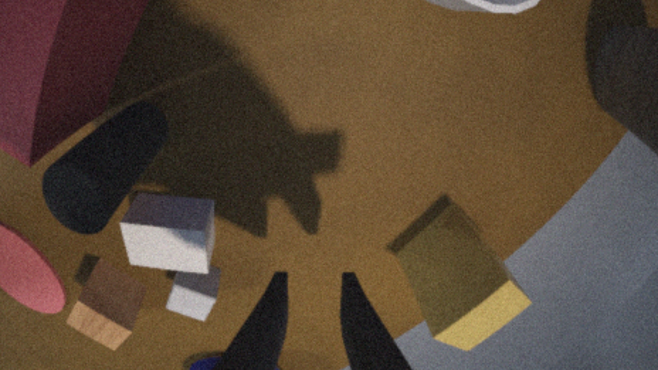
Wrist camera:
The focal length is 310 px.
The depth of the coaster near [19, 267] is 14.3 cm.
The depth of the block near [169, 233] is 12.2 cm.
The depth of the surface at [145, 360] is 21.7 cm.
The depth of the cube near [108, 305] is 13.7 cm.
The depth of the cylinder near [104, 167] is 7.3 cm.
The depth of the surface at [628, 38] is 10.8 cm.
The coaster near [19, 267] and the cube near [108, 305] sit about 10.4 cm from each other.
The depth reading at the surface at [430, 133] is 14.5 cm.
